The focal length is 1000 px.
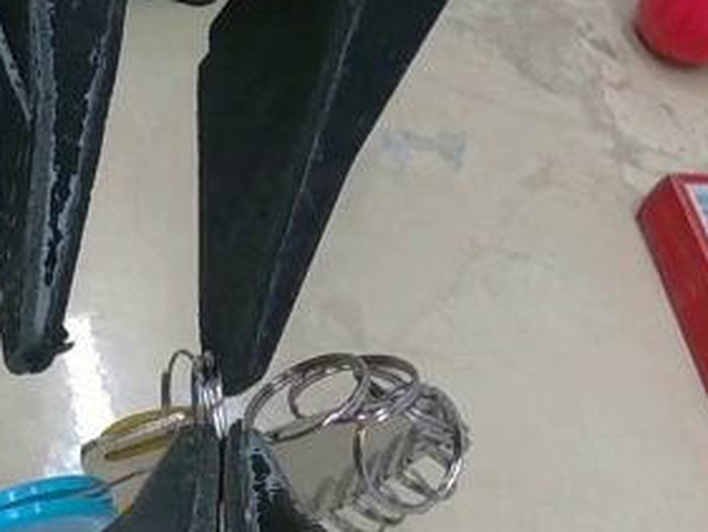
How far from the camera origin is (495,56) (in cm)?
69.9

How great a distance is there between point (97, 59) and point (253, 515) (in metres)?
0.064

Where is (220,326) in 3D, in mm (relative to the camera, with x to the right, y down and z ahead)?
(-22, 10, 163)

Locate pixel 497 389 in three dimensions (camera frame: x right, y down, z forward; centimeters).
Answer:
(7.7, 6.8, 55.4)

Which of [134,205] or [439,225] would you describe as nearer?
[134,205]

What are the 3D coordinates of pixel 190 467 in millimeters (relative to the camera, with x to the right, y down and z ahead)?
(-20, 25, 120)

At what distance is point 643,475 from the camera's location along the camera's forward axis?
0.551 metres

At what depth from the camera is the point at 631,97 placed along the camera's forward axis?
0.714 meters

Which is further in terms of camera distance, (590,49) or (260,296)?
(590,49)

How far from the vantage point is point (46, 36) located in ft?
0.414

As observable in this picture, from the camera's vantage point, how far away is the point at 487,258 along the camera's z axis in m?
0.602

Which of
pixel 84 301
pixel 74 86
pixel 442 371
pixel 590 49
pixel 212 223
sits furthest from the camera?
pixel 590 49

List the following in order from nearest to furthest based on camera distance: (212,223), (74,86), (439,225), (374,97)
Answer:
(74,86) < (374,97) < (212,223) < (439,225)

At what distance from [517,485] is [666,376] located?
125 millimetres

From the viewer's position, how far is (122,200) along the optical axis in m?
0.551

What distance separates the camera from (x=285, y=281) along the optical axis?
15.5 cm

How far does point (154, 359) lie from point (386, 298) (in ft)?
0.454

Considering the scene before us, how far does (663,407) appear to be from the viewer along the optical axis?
1.901ft

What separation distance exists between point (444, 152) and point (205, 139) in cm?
46.7

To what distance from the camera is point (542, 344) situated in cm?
57.9

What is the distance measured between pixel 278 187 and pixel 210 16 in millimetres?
518

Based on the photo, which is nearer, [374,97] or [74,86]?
[74,86]
